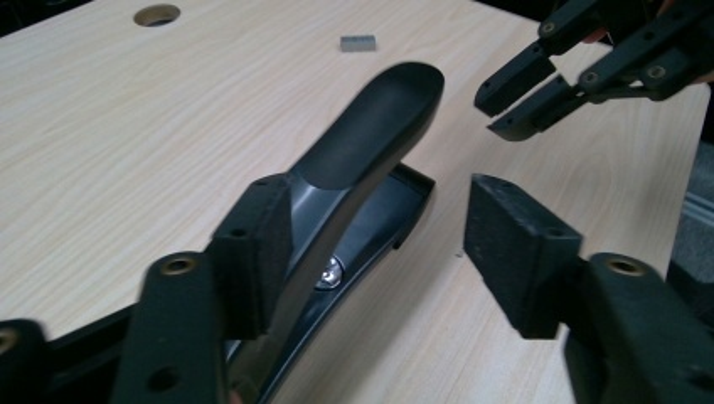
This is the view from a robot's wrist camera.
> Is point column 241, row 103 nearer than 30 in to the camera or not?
yes
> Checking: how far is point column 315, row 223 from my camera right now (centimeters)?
The depth is 14.3 cm.
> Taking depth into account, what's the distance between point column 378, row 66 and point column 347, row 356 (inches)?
Close to 10.5 in.
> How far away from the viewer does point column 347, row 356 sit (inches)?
I'd estimate 7.8 in.
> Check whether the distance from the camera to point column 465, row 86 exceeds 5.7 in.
yes
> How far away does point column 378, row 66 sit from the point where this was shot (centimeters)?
It's roughly 35.4 cm from the lens.
